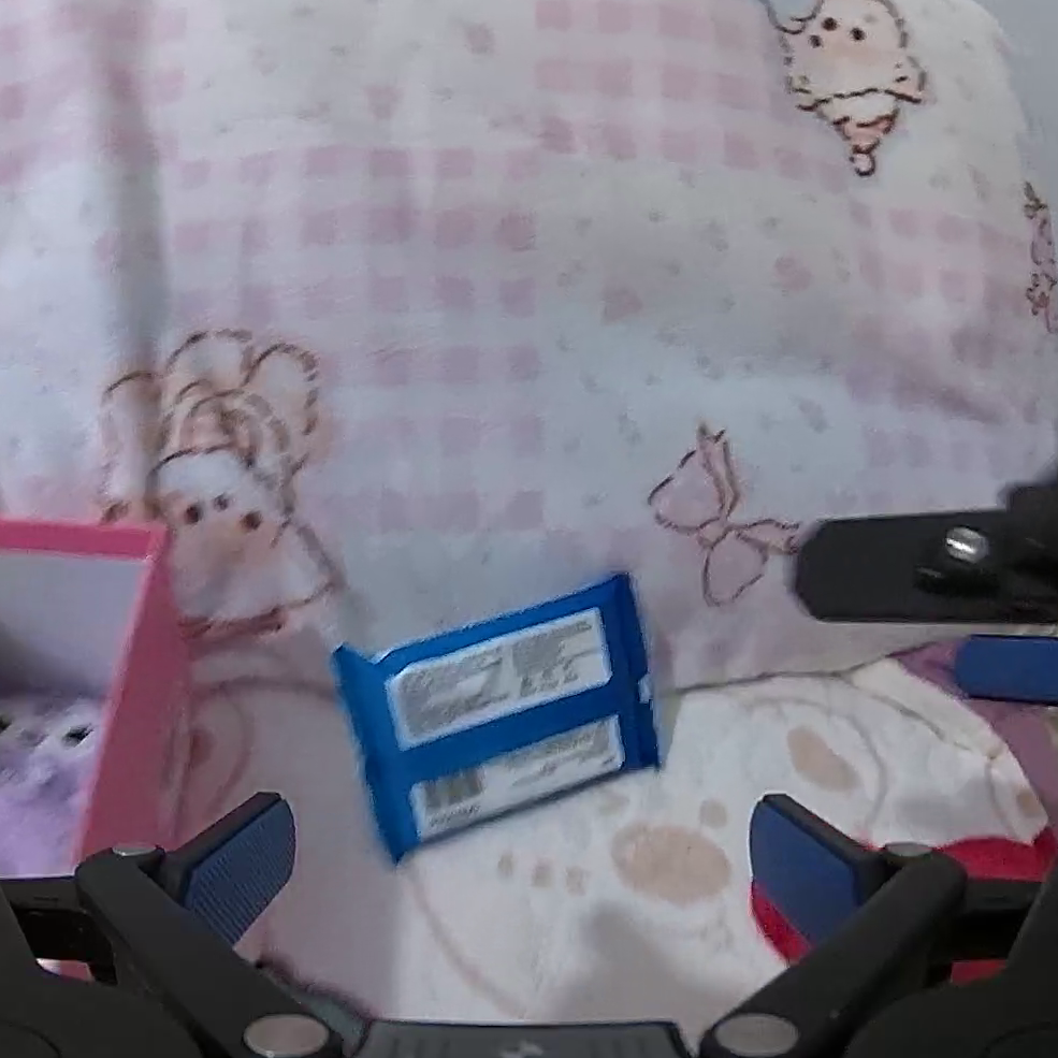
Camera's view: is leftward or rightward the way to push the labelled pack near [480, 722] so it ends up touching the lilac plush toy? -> leftward
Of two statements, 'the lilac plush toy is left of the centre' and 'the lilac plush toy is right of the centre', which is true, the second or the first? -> the first
